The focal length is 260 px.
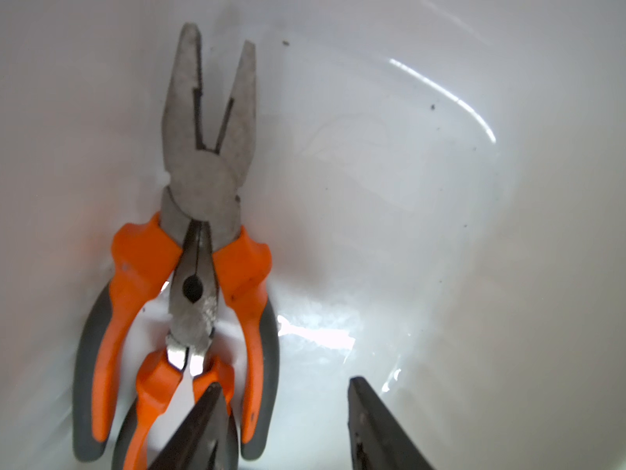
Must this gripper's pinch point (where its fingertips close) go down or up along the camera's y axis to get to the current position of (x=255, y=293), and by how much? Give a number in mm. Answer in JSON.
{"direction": "up", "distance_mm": 33}

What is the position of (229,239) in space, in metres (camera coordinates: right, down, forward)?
(-0.029, 0.002, 0.087)

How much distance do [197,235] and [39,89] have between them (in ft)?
0.230

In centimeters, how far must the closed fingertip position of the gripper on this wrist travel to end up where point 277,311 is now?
3.2

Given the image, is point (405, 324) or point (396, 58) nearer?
point (396, 58)

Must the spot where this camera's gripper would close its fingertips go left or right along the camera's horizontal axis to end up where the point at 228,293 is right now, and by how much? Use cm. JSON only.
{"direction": "left", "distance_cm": 2.0}

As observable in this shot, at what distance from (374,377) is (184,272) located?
0.344 feet

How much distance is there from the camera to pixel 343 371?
0.435 feet

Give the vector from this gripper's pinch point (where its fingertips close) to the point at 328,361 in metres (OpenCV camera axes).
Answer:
(0.016, 0.006, 0.036)

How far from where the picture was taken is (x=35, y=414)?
0.114m

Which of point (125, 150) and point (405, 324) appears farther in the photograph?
point (405, 324)

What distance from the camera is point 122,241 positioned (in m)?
0.079

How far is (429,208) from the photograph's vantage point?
11.2 centimetres

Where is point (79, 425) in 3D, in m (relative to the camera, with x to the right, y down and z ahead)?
(-0.093, 0.071, 0.094)

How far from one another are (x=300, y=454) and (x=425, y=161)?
154 millimetres

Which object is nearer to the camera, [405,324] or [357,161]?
[357,161]

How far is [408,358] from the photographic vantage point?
0.136 meters

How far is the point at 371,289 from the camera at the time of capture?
0.397 feet

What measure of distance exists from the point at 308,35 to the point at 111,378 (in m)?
0.137

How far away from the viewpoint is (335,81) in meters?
0.093

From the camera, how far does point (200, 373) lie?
0.345ft

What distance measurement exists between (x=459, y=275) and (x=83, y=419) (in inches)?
6.52

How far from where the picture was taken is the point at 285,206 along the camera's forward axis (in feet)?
0.343

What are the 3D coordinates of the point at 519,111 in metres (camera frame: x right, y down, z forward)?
(0.074, -0.042, 0.105)

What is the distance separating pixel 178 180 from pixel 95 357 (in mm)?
69
